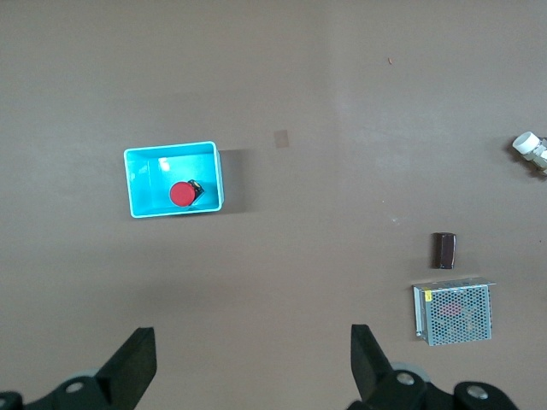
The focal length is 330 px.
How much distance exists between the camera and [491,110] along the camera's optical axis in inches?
22.53

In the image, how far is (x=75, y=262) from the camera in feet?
1.957

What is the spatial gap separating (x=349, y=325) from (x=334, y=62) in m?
0.468

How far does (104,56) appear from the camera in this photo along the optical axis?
570 millimetres

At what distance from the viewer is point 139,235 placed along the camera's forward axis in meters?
0.593

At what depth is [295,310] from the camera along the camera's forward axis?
1.972 feet

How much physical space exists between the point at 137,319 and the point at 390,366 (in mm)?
588

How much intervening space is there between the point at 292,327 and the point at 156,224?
30.9 cm

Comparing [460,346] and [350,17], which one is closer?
[350,17]

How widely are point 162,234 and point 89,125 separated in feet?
0.756

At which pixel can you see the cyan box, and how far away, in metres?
(137,184), 0.539 metres

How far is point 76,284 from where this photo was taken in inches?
23.60

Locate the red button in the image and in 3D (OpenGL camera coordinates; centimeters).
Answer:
(181,194), at (-14.6, 2.2, -51.1)

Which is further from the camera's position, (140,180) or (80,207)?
(80,207)

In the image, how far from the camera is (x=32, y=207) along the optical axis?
58.9cm

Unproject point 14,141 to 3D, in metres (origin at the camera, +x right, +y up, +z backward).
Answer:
(-0.464, 0.119, -0.581)

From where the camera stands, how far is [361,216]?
23.21 inches

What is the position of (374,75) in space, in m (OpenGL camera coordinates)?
(0.171, 0.230, -0.570)

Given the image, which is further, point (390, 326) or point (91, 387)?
point (390, 326)
